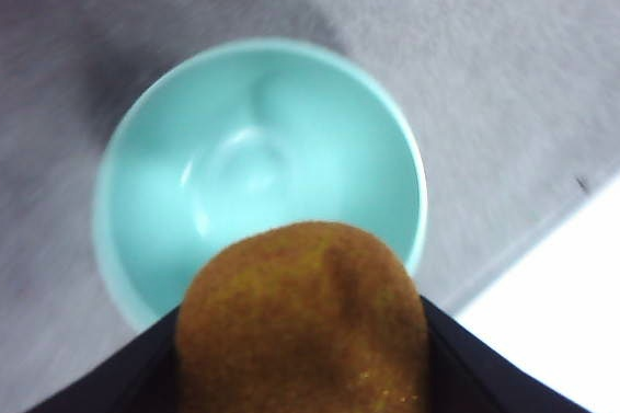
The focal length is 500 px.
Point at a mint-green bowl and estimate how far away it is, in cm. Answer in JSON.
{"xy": [262, 135], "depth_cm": 23.0}
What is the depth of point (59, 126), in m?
0.220
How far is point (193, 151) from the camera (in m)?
0.220
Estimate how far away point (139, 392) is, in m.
0.085
